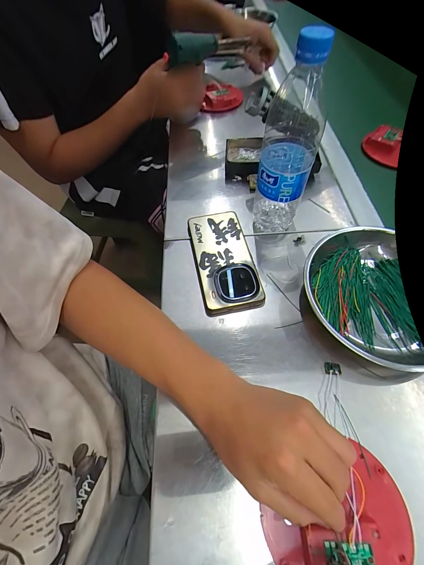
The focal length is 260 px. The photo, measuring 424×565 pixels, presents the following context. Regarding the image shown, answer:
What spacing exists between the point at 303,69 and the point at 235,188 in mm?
488

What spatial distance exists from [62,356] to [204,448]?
35.6 cm

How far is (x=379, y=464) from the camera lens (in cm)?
24.6

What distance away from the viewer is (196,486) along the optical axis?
0.507m

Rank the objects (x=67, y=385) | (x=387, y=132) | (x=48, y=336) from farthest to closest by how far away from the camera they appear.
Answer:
(x=387, y=132) → (x=67, y=385) → (x=48, y=336)

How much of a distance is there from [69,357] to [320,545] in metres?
0.330

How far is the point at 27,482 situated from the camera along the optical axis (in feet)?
0.696

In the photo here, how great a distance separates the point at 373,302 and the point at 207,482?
45.2 centimetres

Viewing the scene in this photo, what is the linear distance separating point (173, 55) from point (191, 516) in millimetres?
826

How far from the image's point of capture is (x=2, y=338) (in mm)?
245

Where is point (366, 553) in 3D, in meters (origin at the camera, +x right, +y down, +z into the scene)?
(0.119, 0.209, 0.203)

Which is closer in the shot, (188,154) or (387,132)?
(387,132)

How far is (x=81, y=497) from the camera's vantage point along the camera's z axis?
304 mm

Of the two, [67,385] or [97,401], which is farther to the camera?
[97,401]

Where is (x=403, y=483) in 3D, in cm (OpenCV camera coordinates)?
(17.8, 18.7, 24.5)

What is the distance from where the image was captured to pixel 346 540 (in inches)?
8.17

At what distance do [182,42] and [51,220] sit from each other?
434mm

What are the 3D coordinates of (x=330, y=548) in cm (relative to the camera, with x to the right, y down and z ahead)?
(9.2, 20.7, 20.6)

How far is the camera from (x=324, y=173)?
0.477 metres

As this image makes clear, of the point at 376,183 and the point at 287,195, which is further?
the point at 376,183

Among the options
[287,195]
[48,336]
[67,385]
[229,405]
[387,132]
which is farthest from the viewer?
[387,132]

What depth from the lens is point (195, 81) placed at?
0.588 m

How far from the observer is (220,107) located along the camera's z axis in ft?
1.952
